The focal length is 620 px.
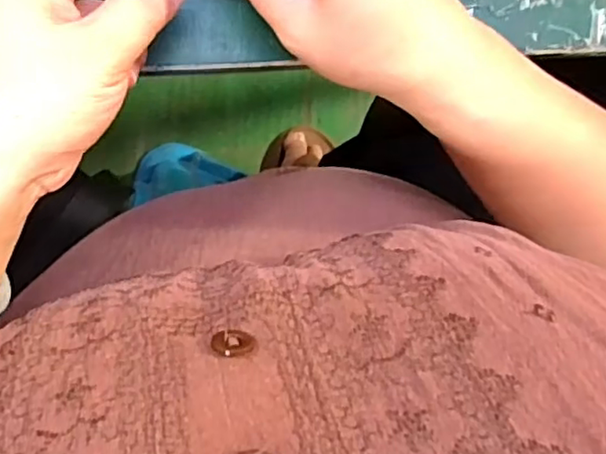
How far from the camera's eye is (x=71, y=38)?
7.95 inches

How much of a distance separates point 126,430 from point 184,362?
0.023 metres

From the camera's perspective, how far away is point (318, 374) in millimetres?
182

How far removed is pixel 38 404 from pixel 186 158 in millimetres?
795

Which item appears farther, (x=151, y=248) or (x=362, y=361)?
(x=151, y=248)

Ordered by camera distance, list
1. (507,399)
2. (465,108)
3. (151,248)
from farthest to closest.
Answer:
1. (151,248)
2. (465,108)
3. (507,399)

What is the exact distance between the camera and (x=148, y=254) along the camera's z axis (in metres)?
0.295

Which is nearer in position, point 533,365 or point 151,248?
point 533,365

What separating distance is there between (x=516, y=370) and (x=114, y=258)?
19.4cm

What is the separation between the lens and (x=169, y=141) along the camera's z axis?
969 millimetres

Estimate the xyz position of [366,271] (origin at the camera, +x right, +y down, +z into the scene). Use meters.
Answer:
(0.021, 0.014, 0.214)

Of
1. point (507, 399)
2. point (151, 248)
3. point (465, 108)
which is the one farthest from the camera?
point (151, 248)

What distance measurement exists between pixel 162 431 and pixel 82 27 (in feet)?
0.437

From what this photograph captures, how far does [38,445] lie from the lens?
0.160 meters

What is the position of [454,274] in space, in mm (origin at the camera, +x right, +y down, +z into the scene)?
(48, 14, 207)

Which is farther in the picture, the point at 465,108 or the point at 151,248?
the point at 151,248

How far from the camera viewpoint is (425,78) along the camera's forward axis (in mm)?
229

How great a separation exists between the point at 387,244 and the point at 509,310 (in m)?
0.051

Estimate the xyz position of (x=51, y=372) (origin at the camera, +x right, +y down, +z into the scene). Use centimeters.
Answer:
(-7.2, 4.1, 18.0)

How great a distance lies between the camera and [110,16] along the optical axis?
8.19 inches

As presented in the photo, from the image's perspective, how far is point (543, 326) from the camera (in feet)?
0.619

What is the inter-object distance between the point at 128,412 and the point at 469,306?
10.2 cm

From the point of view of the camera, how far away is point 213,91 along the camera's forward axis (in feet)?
3.187
